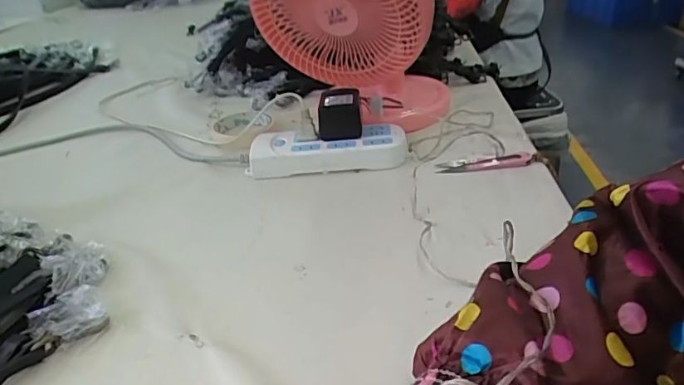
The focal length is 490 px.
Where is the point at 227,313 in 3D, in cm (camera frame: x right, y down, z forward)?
(-9.0, 9.5, 39.0)

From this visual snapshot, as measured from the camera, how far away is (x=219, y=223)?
0.53 metres

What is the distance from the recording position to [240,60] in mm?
867

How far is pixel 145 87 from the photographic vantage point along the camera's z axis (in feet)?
2.99

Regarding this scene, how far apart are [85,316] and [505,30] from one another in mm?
1125

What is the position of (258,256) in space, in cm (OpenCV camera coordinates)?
(-7.7, 6.0, 45.8)

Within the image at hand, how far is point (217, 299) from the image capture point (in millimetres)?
404

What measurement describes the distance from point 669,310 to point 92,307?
0.39 meters

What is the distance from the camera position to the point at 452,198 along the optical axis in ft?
1.67

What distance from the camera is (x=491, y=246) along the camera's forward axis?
1.416 feet

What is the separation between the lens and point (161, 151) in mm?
676

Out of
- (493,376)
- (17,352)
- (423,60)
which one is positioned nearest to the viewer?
(493,376)

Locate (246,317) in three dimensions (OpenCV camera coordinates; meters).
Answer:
(-0.074, 0.097, 0.384)

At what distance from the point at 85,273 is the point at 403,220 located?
0.29 meters

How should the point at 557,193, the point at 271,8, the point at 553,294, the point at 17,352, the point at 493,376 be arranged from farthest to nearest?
the point at 271,8 > the point at 557,193 > the point at 17,352 > the point at 553,294 > the point at 493,376

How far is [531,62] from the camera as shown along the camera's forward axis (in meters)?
1.28

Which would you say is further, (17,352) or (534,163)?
(534,163)

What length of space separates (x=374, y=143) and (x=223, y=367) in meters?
0.31

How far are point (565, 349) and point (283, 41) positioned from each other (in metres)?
0.51

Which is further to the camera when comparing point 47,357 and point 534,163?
point 534,163

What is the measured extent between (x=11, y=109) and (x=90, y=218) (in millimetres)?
451

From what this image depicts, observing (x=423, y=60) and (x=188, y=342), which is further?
(x=423, y=60)

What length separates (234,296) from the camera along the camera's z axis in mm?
409
